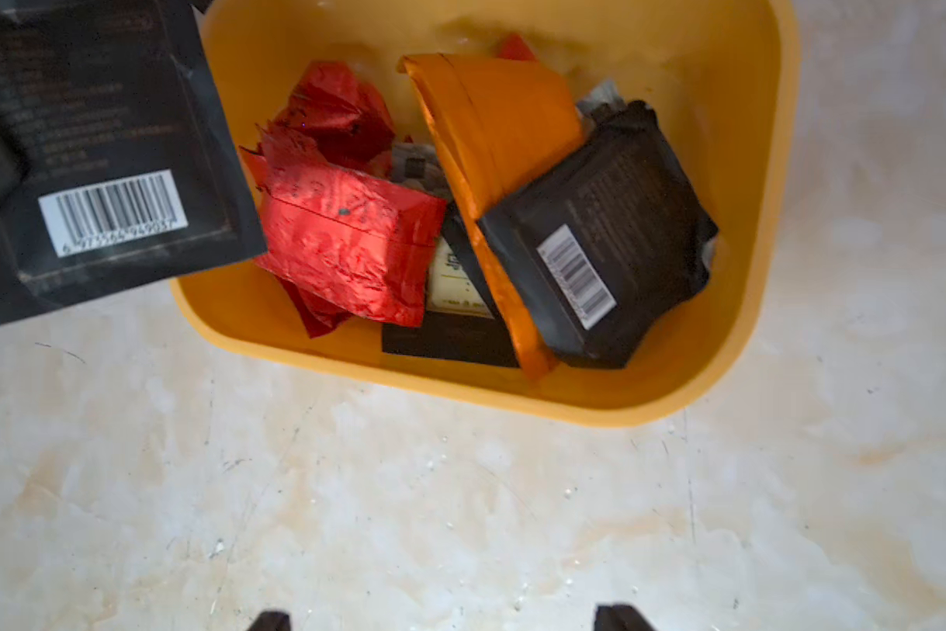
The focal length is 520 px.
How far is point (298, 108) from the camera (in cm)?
24.7
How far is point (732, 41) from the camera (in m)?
0.193
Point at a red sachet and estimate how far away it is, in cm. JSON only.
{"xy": [350, 230], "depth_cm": 21.8}
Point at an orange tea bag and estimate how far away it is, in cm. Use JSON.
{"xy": [500, 106], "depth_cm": 20.7}
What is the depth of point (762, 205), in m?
0.170
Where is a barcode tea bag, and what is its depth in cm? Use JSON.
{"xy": [55, 52], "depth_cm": 14.7}
